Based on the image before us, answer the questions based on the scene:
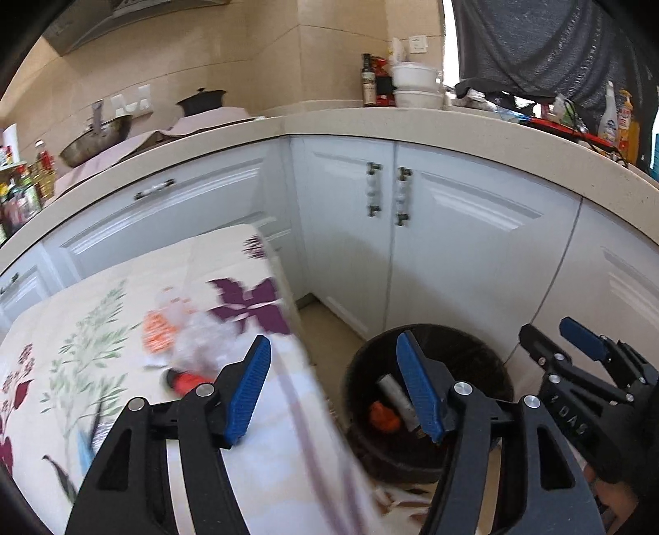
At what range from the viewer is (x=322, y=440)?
0.459 ft

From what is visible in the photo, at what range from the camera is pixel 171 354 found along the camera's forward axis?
193 millimetres

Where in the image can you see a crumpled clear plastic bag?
[197, 329]

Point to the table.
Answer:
(61, 312)

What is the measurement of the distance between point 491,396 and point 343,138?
1.994ft

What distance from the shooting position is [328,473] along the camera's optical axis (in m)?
0.12

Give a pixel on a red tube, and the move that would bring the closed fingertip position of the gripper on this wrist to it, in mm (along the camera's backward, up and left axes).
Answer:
(185, 380), offset (-21, -42, 108)

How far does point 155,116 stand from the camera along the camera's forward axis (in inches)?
29.25

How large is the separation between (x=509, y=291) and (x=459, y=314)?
0.13 meters

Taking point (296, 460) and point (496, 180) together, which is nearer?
point (296, 460)

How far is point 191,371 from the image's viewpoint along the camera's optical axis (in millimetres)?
163

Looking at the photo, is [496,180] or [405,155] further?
[405,155]

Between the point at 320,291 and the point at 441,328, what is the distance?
1.999 ft

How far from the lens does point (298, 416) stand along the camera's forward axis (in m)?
0.15

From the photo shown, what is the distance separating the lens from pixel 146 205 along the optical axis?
51.1 cm

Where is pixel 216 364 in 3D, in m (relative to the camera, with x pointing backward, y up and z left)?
(-0.168, -0.067, 0.088)

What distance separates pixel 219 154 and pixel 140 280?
436 mm

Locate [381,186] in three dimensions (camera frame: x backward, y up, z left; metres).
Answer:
(-0.498, 0.187, -0.101)

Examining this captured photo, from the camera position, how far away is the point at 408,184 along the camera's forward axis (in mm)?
445

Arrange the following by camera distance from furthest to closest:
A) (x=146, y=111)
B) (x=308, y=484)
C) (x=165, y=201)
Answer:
(x=146, y=111) → (x=165, y=201) → (x=308, y=484)
